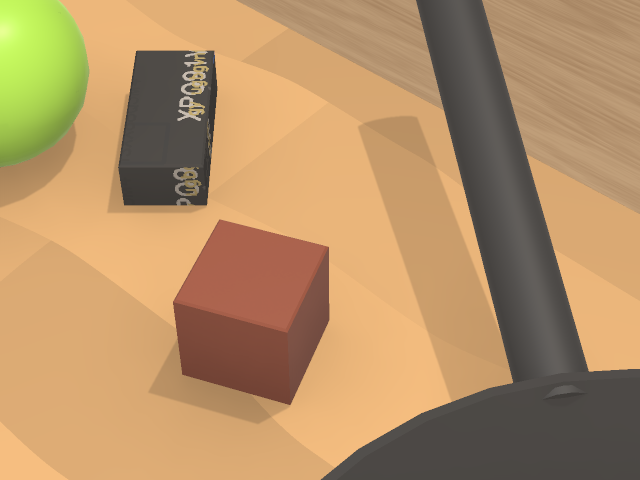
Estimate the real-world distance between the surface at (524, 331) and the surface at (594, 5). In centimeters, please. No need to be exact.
161
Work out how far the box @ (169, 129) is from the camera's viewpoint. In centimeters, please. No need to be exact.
50
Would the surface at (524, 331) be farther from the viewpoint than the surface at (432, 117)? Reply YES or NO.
NO
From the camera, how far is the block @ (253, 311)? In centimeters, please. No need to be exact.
42
